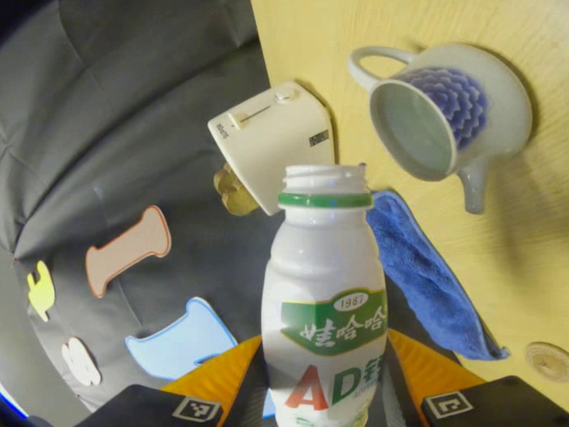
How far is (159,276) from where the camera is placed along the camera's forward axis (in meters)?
0.489

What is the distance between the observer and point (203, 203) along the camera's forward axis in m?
0.516

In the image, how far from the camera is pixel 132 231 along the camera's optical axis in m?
0.527

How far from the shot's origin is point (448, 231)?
26.0 cm

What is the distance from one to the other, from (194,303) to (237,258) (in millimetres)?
134

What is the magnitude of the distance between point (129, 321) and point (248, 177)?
0.486m

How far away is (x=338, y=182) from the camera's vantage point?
91 millimetres

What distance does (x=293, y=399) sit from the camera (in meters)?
0.092

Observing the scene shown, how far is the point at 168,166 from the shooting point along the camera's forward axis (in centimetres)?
54.6

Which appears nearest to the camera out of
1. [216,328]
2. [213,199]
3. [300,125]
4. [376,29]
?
[376,29]

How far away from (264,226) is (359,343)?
1.319 ft

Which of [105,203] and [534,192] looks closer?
[534,192]

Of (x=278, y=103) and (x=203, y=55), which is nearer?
(x=278, y=103)

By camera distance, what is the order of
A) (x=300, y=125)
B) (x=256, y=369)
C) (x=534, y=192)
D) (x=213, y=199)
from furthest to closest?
(x=213, y=199), (x=300, y=125), (x=534, y=192), (x=256, y=369)

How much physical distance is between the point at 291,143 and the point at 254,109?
0.074 metres

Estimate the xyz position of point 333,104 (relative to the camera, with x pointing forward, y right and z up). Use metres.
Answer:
(0.314, 0.061, 0.166)

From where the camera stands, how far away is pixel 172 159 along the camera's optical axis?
54.6 centimetres

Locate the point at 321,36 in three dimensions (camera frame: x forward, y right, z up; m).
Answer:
(0.226, 0.034, 0.228)

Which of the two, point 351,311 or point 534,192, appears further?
point 534,192

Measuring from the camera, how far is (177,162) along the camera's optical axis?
546 millimetres

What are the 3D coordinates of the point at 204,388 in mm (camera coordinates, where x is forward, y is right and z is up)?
(80, -36, -80)

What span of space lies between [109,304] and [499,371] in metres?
0.881

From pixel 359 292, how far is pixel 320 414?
78 millimetres
